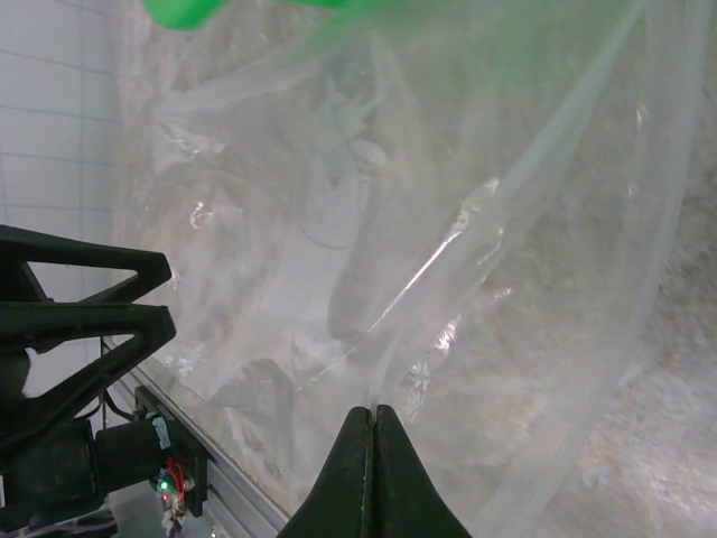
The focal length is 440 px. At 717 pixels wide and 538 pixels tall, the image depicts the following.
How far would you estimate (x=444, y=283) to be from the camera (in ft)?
0.636

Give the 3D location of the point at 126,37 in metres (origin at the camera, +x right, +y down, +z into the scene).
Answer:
(-0.296, -0.291, 0.543)

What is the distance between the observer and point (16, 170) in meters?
0.609

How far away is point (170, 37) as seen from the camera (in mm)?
430

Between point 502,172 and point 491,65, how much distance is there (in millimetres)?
43

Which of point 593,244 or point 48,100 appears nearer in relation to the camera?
point 593,244

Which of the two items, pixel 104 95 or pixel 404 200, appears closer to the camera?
pixel 404 200

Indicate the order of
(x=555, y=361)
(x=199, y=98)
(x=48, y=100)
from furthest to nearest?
(x=48, y=100)
(x=199, y=98)
(x=555, y=361)

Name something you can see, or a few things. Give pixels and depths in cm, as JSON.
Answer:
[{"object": "zipper", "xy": [662, 241], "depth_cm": 13.2}]

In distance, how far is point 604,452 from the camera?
0.147m

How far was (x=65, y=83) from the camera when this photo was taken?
0.634 metres

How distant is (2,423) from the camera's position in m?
0.156

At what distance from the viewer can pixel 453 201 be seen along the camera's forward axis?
18.8 cm

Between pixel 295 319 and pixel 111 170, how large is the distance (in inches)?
19.81

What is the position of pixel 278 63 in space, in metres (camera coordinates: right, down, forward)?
(-0.055, -0.135, 0.286)

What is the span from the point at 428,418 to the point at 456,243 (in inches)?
3.25

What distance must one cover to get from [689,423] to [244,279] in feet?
0.919

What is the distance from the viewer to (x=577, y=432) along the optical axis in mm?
153
